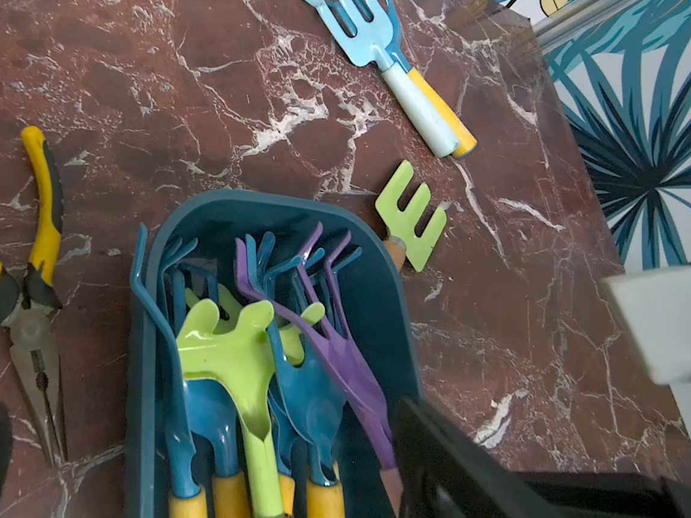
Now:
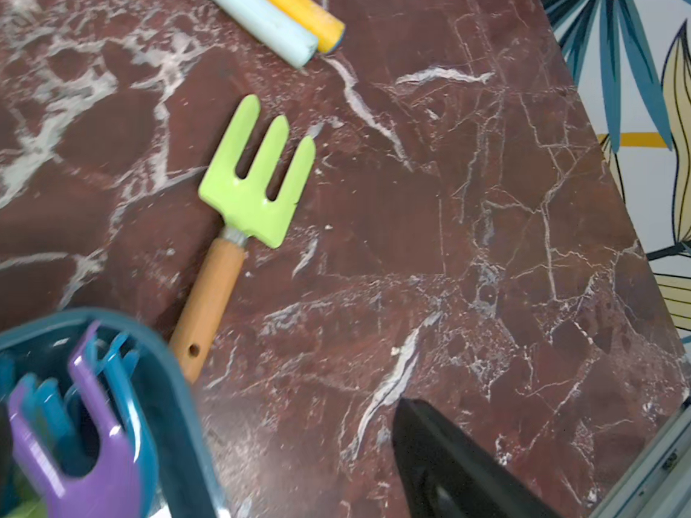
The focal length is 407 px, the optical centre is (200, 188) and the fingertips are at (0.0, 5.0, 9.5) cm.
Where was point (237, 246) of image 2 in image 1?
[401, 250]
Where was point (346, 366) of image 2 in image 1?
[457, 395]
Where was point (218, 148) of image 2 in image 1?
[387, 184]
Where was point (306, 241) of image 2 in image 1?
[435, 280]
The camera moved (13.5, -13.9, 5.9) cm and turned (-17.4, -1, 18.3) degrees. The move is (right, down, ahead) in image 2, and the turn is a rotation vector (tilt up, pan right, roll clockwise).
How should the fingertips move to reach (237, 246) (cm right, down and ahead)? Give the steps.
Same point in image 1: (401, 250)
Lens distortion: small
Corrected for the turn = (401, 250) rotated by (17.4, 1, -18.3) degrees = (404, 57)
Shift in y = 57 − 246 = -189 px
Pixels from centre = 57 − 188 = -131 px
Depth = (focal length × move down − pixels from centre × move ahead) / shift = (407 × (-13.9) − (-131) × 5.9) / (-189) = (-5657.3 − (-772.9)) / (-189) = -4884.4 / (-189) = 25.8 cm
Right of the camera ≈ 2.4 cm
Down from the camera ≈ 3.5 cm
Offset = (right, down, depth) − fingertips = (2.4, 3.5, 25.8) − (0.0, 5.0, 9.5) = (2.4, -1.5, 16.3) cm
Between the fingers? no
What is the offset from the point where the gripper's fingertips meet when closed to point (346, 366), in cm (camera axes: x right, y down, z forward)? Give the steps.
Same point in image 1: (457, 395)
Lens distortion: small
Corrected for the turn = (457, 395) rotated by (17.4, 1, -18.3) degrees = (479, 176)
Shift in y = 176 − 366 = -190 px
Pixels from centre = 176 − 188 = -12 px
Depth = (focal length × move down − pixels from centre × move ahead) / shift = (407 × (-13.9) − (-12) × 5.9) / (-190) = (-5657.3 − (-70.8)) / (-190) = -5586.5 / (-190) = 29.4 cm
Right of the camera ≈ 10.5 cm
Down from the camera ≈ 12.1 cm
Offset = (right, down, depth) − fingertips = (10.5, 12.1, 29.4) − (0.0, 5.0, 9.5) = (10.5, 7.1, 19.9) cm
Between the fingers? no
